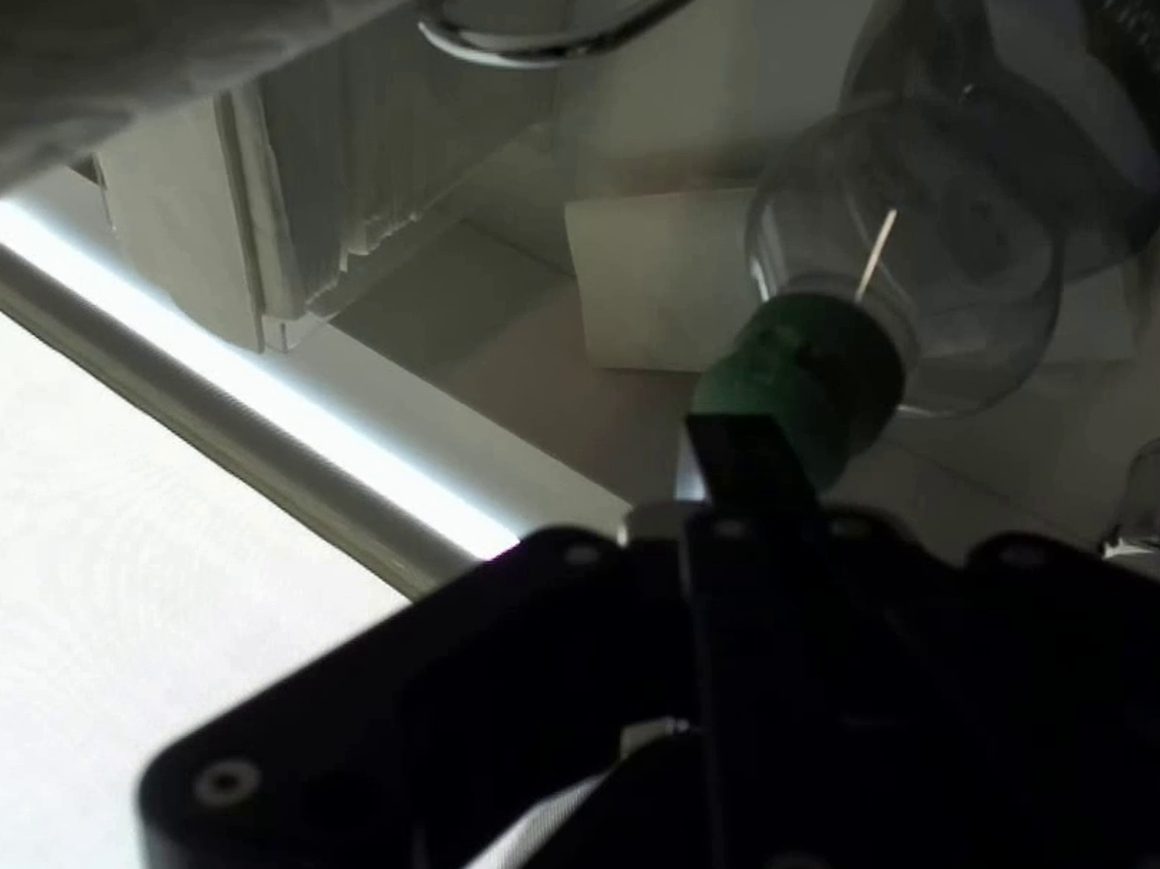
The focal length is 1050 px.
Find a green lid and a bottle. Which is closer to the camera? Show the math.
Green lid: pixel (811, 371), depth ≈ 17.2 cm
Bottle: pixel (977, 185), depth ≈ 19.8 cm
Depths: 17.2 < 19.8
Answer: green lid
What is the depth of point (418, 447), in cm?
53.9
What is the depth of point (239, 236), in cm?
35.3
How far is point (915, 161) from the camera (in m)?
0.196
